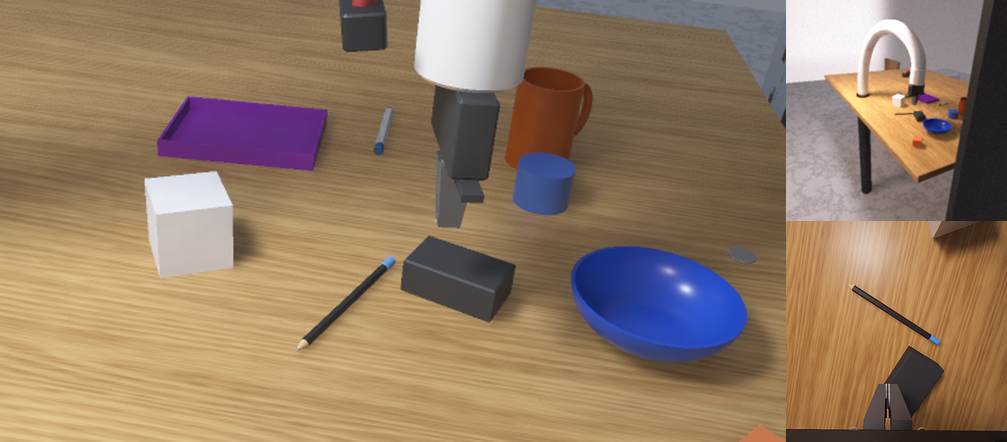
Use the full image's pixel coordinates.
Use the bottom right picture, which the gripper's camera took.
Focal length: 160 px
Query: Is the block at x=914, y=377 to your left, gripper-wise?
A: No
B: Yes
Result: A
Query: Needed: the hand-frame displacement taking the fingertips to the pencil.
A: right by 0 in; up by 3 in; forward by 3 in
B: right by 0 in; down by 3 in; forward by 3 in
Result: A
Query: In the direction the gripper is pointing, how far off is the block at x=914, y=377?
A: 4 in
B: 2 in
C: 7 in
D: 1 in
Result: B
